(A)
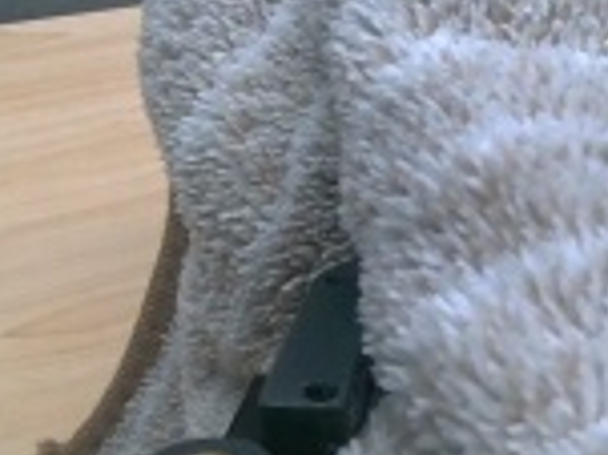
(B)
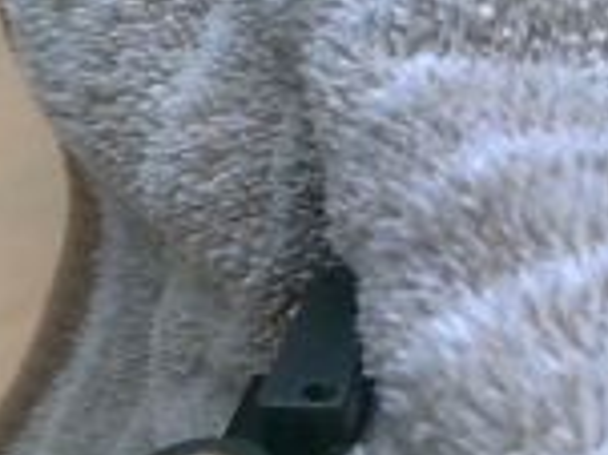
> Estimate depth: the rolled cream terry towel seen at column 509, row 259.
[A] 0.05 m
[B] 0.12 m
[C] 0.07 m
C
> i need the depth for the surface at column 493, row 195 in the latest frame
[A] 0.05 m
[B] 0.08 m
B
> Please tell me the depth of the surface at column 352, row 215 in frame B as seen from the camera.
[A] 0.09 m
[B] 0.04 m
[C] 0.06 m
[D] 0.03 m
A
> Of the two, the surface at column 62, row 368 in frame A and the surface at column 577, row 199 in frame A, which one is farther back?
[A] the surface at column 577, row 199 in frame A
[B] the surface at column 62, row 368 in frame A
B
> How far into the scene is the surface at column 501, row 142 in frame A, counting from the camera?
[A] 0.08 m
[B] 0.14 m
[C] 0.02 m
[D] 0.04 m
A
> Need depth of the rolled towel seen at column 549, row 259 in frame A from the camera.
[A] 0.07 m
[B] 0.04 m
A
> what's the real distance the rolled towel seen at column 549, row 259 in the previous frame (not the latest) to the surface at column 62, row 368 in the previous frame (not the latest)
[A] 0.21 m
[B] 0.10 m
A
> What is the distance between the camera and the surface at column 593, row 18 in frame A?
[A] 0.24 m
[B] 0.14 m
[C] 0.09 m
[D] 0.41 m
C
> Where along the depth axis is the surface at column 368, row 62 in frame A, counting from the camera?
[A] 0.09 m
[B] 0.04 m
A
